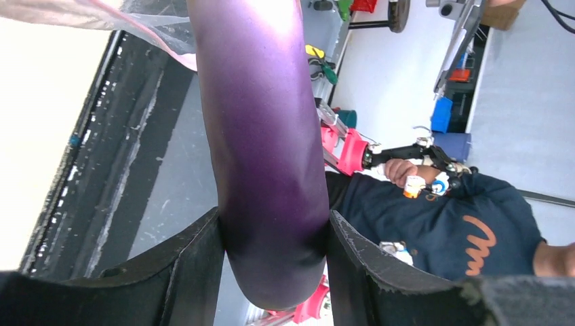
**Question:** What's the distance between the eggplant near x=261, y=136 and the spot at x=111, y=130 (mm)?
**Answer:** 346 millimetres

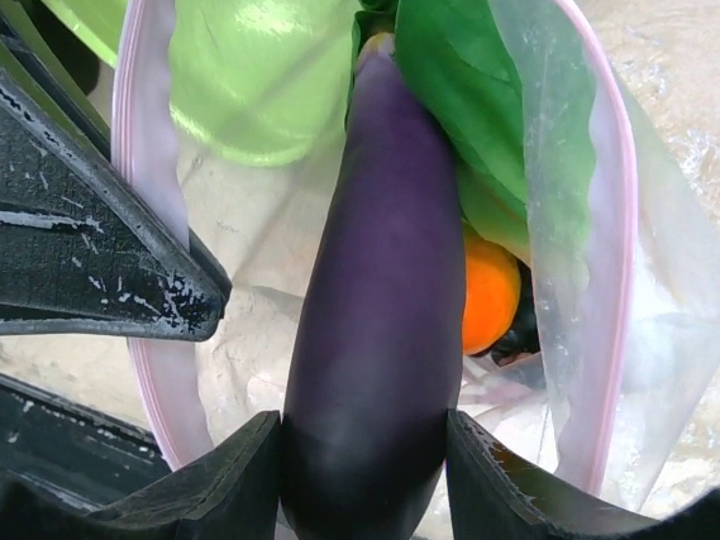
**Question:** What's the distance between the spot at x=37, y=471 and the pink zipper near x=628, y=229 (mm)?
**Answer:** 499 millimetres

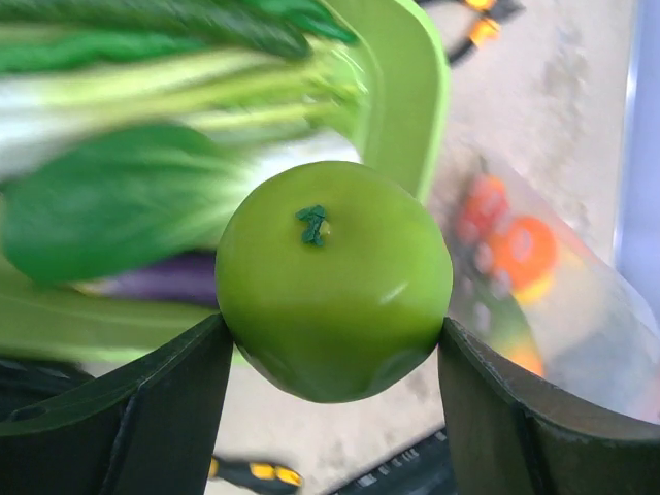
**Question:** What's the distance between the green fruit near x=333, y=278 and the spot at x=435, y=403 (mm)?
**Answer:** 494 millimetres

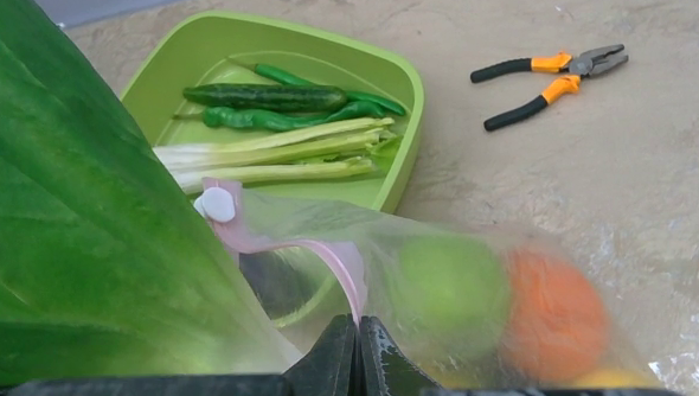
**Question:** What's the distance between the spot at x=161, y=113 and the spot at x=78, y=222 (mm)?
**Answer:** 528 millimetres

